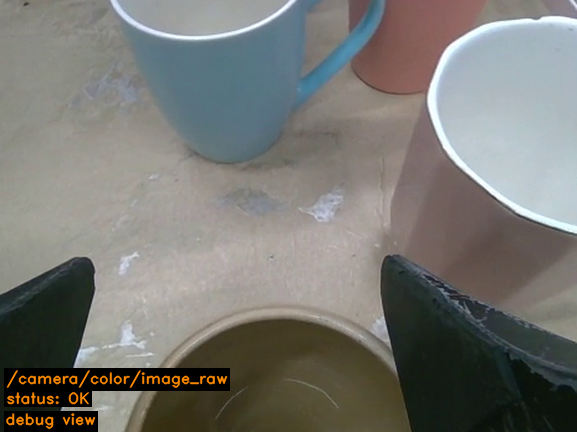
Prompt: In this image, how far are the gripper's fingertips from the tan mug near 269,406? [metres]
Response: 0.077 metres.

